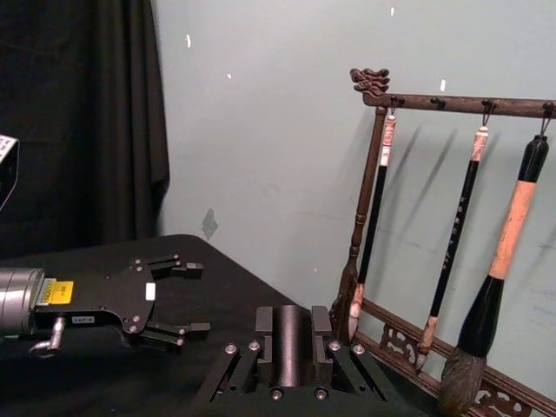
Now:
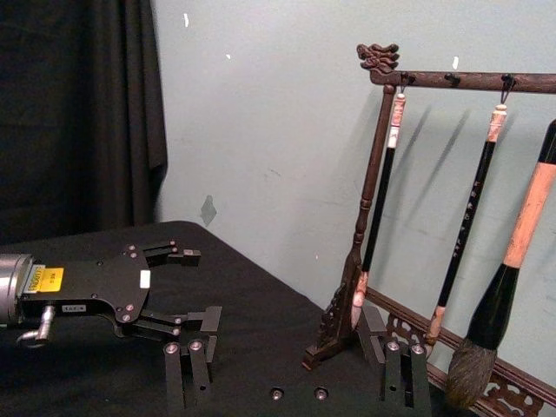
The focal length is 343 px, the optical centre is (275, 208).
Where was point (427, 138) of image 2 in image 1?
[418, 156]
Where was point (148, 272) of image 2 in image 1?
[153, 285]
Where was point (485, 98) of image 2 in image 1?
[470, 119]
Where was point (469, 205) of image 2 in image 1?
[456, 220]
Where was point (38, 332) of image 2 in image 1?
[50, 342]
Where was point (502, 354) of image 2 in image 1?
[494, 363]
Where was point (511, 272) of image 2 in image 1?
[496, 283]
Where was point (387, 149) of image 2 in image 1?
[380, 167]
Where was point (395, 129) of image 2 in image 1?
[387, 148]
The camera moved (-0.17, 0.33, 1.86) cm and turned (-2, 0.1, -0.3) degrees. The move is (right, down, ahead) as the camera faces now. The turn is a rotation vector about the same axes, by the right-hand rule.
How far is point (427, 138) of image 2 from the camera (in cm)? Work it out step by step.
In image 1: (418, 156)
Lens distortion: small
Without the rotation = (418, 156) rotated by (2, -0.1, 0.3) degrees = (418, 144)
Shift in x = 418 - 427 = -9 px, too small to triangulate
Estimated depth ≈ 38.1 cm
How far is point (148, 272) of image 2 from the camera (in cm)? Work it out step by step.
In image 1: (153, 285)
Lens distortion: small
Without the rotation = (153, 285) rotated by (2, -0.1, 0.3) degrees = (153, 272)
Shift in x = 153 - 148 = 5 px, too small to triangulate
Estimated depth ≈ 31.6 cm
